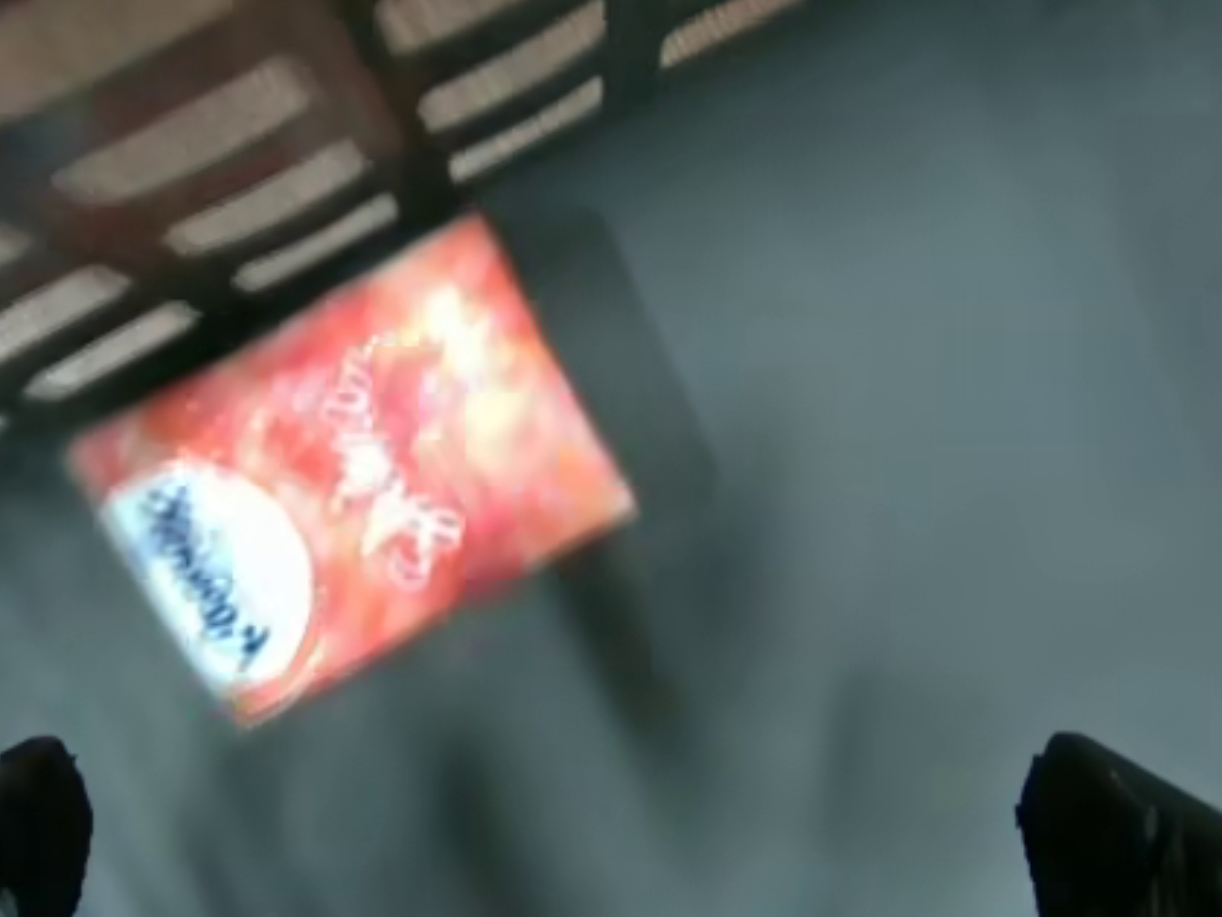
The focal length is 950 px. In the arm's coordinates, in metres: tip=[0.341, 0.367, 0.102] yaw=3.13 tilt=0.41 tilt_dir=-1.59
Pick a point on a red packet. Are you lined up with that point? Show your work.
Red packet: at (359, 467)
Going straight down, the gripper lands at: (552, 606)
Gap right in the image ≈ -0.033 m
Gap up in the image ≈ 0.029 m
Image right, in the arm's axes = (cos(yaw), sin(yaw)) = (cos(3.13), sin(3.13)) = (-1.000, 0.012)
Image up, in the arm's axes = (-sin(yaw), cos(yaw)) = (-0.012, -1.000)
Move = gap right × image right + gap up × image up = -0.033 × (-1.000, 0.012) + 0.029 × (-0.012, -1.000) = (0.033, -0.029) m
Goal = tip + move = (0.341, 0.367) + (0.033, -0.029) = (0.374, 0.338) m
Distance to move = √(0.033² + (-0.029)²) = 0.044 m
Lined up (within 0.02 m)? 0.044 ≥ 0.02, so no
